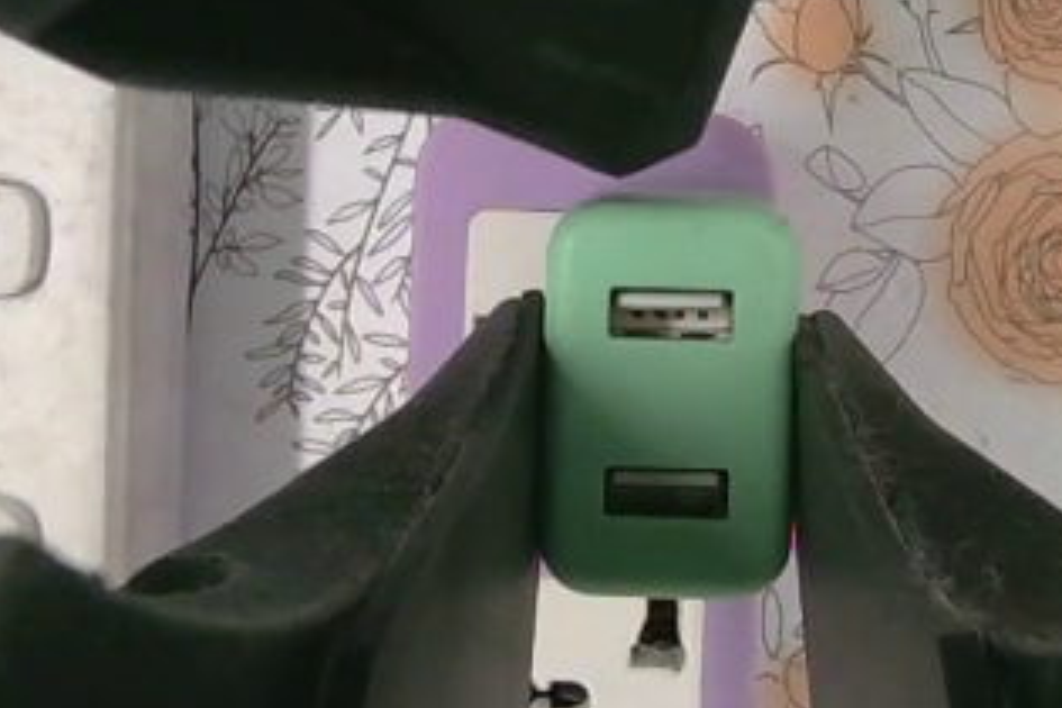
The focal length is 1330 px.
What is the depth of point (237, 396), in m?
0.205
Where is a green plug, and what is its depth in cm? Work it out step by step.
Location: (672, 493)
Opposite edges: (670, 200), (670, 595)
Apparent span = 595 − 200 = 395 px
Physical span ≈ 3.9 cm
Depth = focal length × physical span ÷ apparent span = 1330 × 3.9 ÷ 395 = 13.1 cm
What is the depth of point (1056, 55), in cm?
21.3
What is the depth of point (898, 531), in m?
0.084
